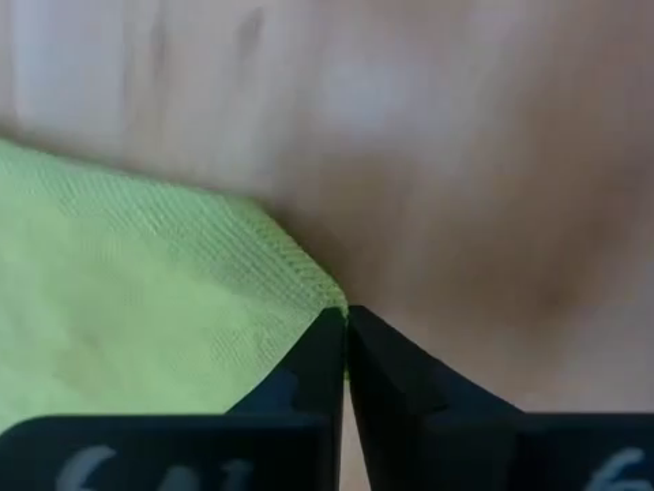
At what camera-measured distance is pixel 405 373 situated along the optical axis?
71 mm

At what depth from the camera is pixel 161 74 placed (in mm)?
115

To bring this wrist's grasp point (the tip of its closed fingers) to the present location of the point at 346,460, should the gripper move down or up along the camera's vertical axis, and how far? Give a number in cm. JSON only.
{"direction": "down", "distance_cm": 4.6}

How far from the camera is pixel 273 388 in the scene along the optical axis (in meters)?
0.07

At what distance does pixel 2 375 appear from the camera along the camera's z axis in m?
0.19

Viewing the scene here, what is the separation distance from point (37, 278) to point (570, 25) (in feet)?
0.59

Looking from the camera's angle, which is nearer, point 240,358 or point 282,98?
point 282,98

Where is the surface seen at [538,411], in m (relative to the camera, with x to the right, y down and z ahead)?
(0.053, 0.041, 0.112)

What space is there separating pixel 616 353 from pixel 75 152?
6.15 inches

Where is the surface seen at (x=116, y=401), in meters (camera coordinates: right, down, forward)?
(-0.082, 0.060, 0.165)

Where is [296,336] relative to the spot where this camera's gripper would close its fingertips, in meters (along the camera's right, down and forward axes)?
(-0.012, 0.005, 0.014)

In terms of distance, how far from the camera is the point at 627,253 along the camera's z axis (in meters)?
0.09

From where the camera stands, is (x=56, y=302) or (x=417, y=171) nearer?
(x=417, y=171)

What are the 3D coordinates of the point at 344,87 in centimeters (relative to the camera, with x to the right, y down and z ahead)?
(0.4, -3.6, 10.1)

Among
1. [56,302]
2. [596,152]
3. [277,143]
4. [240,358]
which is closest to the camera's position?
[596,152]

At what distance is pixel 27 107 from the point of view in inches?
5.31

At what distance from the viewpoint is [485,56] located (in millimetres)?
90

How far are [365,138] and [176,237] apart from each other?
0.204 feet

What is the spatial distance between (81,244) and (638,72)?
15.5 cm

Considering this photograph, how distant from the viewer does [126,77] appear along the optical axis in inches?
4.71

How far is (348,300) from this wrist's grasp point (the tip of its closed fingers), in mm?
10

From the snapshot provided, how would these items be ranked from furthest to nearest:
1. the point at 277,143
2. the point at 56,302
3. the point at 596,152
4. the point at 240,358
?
1. the point at 56,302
2. the point at 240,358
3. the point at 277,143
4. the point at 596,152

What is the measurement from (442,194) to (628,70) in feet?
0.13

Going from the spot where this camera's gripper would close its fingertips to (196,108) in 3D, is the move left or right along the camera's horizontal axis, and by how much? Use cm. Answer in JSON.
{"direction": "left", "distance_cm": 3.8}

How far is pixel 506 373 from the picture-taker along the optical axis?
11.0 cm

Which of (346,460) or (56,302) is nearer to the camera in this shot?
(346,460)
